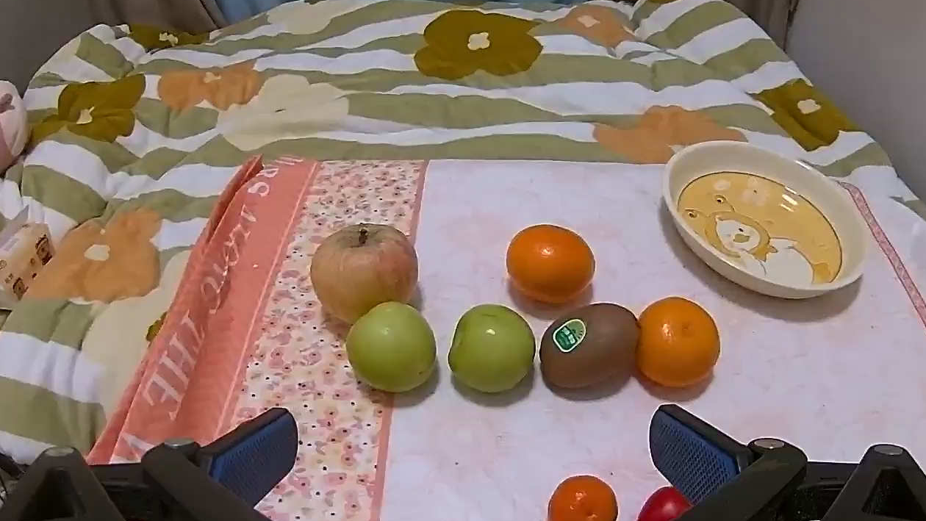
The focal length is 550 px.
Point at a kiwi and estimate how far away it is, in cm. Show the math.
Location: (590, 346)
Edge pixels: (540, 349), (636, 342)
Span in the image = sqrt((636 - 540)^2 + (349 - 342)^2) = 96 px
Actual span ≈ 6.0 cm
Depth = focal length * actual span / span in the image = 550 * 6.0 / 96 = 34.4 cm
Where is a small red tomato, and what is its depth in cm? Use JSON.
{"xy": [664, 505], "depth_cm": 26.5}
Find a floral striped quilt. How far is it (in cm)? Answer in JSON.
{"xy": [145, 120], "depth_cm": 91.6}
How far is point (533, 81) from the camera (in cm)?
95.5
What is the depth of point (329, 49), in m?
1.101
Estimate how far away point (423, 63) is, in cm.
103.3
